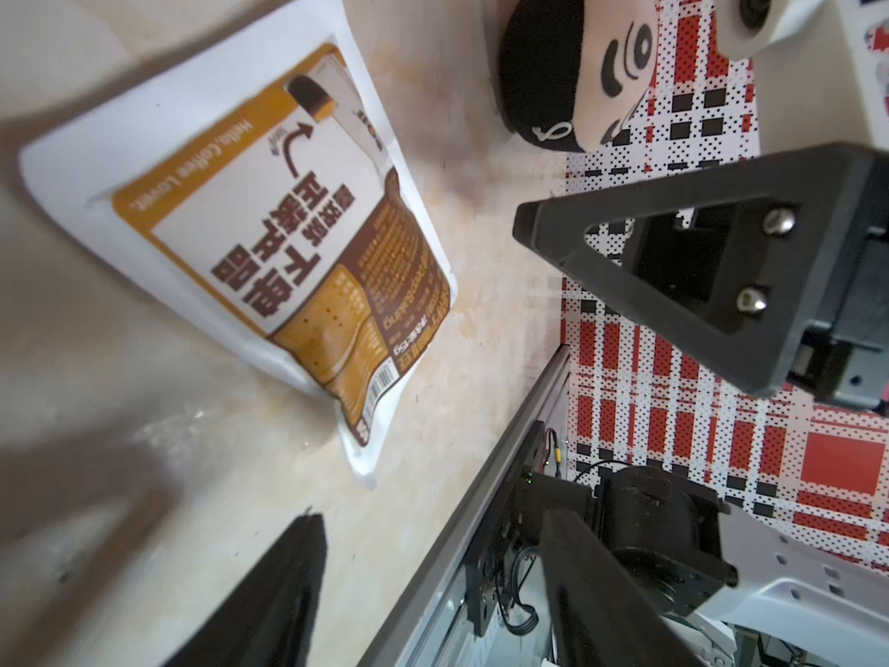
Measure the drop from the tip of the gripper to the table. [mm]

The drop is 59 millimeters.

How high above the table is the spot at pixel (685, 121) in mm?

Its height is 129 millimeters.

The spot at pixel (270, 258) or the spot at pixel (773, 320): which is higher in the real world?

It's the spot at pixel (773, 320).

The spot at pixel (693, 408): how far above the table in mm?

Its height is 174 millimeters.

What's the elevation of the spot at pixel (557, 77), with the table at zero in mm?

It's 42 millimeters up.

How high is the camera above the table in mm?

It's 100 millimeters up.

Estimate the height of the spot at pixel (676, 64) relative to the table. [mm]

Its height is 114 millimeters.

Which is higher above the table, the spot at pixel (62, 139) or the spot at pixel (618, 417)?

It's the spot at pixel (618, 417).

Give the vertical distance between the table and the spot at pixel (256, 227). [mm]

It's 18 millimeters up.

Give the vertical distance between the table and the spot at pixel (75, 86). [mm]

Its height is 0 millimeters.

